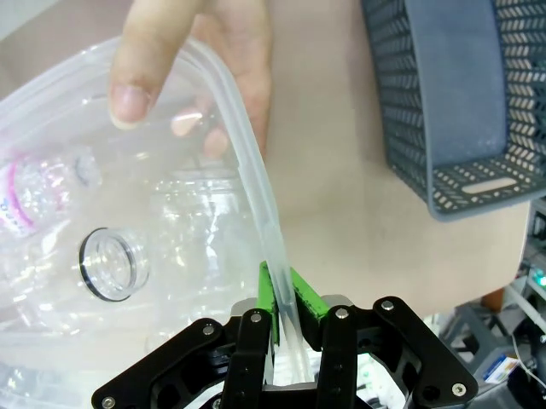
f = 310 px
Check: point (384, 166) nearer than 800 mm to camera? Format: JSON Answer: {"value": true}
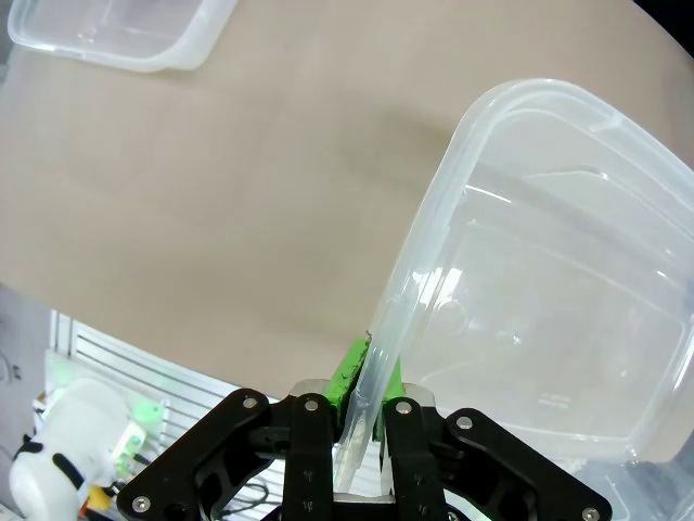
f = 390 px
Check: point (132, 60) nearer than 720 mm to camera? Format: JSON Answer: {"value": true}
